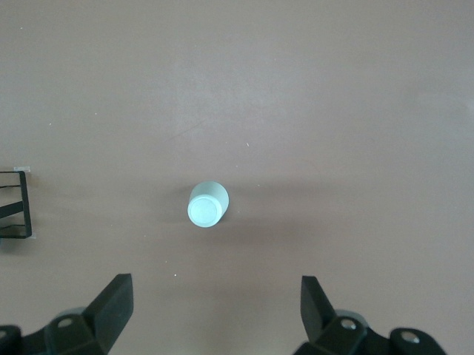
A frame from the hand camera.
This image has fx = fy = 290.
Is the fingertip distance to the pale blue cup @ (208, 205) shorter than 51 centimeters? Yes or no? Yes.
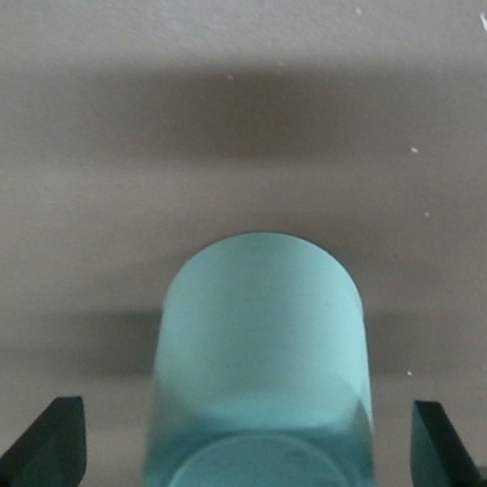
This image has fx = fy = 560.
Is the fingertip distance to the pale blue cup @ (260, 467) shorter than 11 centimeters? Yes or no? Yes.
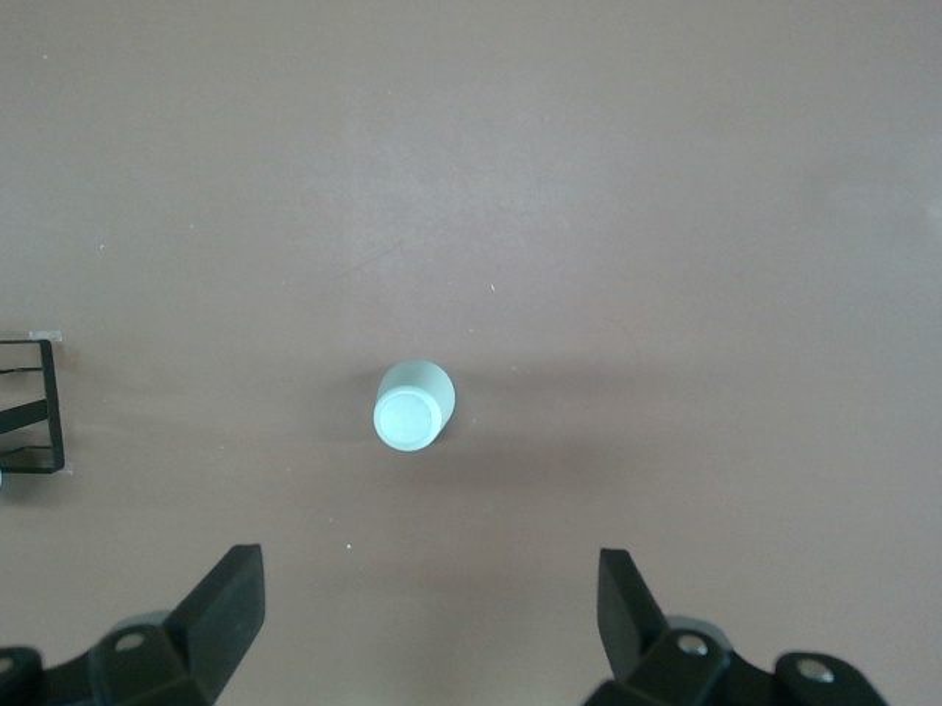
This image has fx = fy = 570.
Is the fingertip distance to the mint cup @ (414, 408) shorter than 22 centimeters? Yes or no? No.
